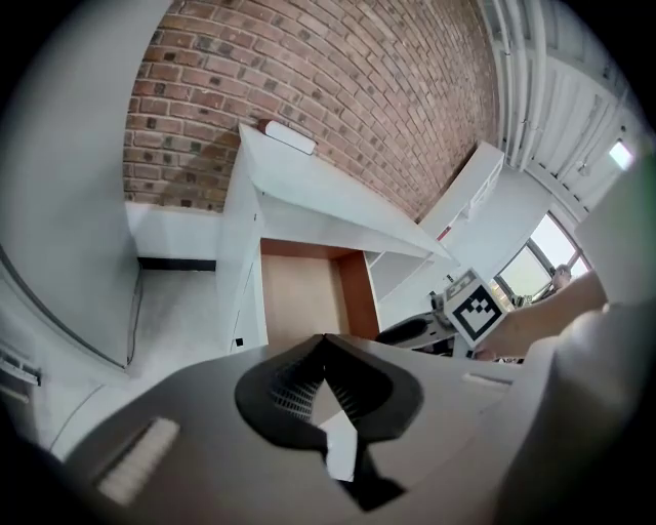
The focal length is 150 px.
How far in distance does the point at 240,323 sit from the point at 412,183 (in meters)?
1.43

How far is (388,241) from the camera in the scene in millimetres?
364

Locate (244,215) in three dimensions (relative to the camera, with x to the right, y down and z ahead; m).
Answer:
(-0.124, -0.068, 0.220)

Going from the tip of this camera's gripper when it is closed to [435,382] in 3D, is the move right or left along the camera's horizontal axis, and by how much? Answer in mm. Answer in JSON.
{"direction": "right", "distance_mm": 32}

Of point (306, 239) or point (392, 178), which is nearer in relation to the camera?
point (306, 239)

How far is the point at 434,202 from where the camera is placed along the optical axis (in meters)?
1.51

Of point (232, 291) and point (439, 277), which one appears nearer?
point (232, 291)

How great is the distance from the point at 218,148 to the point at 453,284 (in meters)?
0.79

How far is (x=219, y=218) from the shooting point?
0.62 meters

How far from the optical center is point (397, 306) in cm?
153.5

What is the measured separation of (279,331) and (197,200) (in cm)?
65.9

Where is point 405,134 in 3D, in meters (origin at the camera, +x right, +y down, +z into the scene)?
(0.493, -0.761, 0.725)

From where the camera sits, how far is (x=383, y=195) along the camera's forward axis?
1059 millimetres

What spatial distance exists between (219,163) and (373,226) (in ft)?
2.16

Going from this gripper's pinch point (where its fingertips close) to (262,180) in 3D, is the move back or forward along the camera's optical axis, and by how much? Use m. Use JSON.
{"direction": "back", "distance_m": 0.020}

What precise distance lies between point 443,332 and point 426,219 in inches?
67.34

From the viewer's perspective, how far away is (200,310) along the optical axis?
61.4 cm

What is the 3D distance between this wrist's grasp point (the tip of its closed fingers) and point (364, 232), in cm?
21.2

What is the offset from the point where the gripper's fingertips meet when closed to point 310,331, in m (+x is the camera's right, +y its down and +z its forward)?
(-0.042, 0.115, 0.230)

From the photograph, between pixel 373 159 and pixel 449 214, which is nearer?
pixel 373 159

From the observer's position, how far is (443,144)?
88.6cm

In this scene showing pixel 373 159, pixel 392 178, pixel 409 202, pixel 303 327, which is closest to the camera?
pixel 303 327

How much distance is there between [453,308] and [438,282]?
1654mm

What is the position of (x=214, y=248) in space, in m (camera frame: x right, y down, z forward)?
(-0.569, -0.057, 0.704)

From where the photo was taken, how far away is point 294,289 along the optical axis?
1.154ft

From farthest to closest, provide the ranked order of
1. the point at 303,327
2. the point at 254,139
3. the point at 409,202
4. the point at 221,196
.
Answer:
1. the point at 409,202
2. the point at 221,196
3. the point at 303,327
4. the point at 254,139

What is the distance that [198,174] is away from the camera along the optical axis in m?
0.47
